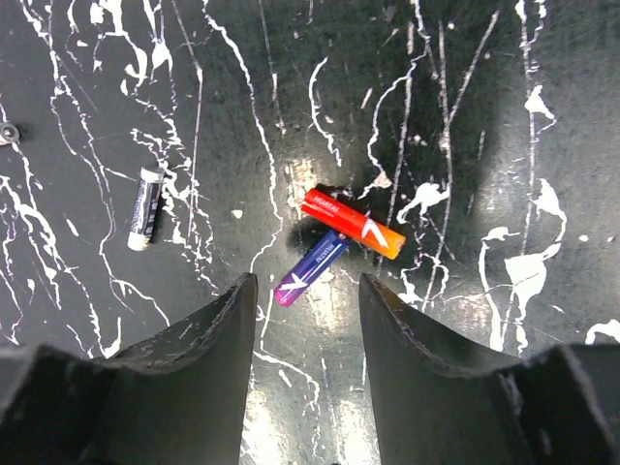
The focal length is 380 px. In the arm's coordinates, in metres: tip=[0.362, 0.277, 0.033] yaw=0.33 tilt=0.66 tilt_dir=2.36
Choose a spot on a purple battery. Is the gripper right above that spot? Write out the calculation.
Purple battery: at (332, 246)
Going straight down, the gripper lands at: (318, 275)
Gap right in the image: about 0.006 m
Gap up in the image: about 0.014 m
Image right, in the arm's axes = (cos(yaw), sin(yaw)) = (cos(0.33), sin(0.33)) = (0.946, 0.324)
Image up, in the arm's axes = (-sin(yaw), cos(yaw)) = (-0.324, 0.946)
Move = gap right * image right + gap up * image up = 0.006 * (0.946, 0.324) + 0.014 * (-0.324, 0.946) = (0.001, 0.015) m
New position = tip + move = (0.362, 0.277) + (0.001, 0.015) = (0.363, 0.292) m
Length of the move = sqrt(0.001^2 + 0.015^2) = 0.015 m
Lined up (within 0.02 m)? 0.015 < 0.02, so yes
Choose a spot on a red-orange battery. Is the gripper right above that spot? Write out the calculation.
Red-orange battery: at (320, 205)
Going straight down, the gripper lands at: (318, 275)
Gap right in the image: about 0.001 m
Gap up in the image: about 0.030 m
Image right, in the arm's axes = (cos(yaw), sin(yaw)) = (cos(0.33), sin(0.33)) = (0.946, 0.324)
Image up, in the arm's axes = (-sin(yaw), cos(yaw)) = (-0.324, 0.946)
Move = gap right * image right + gap up * image up = 0.001 * (0.946, 0.324) + 0.030 * (-0.324, 0.946) = (-0.009, 0.029) m
New position = tip + move = (0.362, 0.277) + (-0.009, 0.029) = (0.353, 0.306) m
Length of the move = sqrt((-0.009)^2 + 0.029^2) = 0.030 m
Lined up (within 0.02 m)? 0.030 >= 0.02, so no
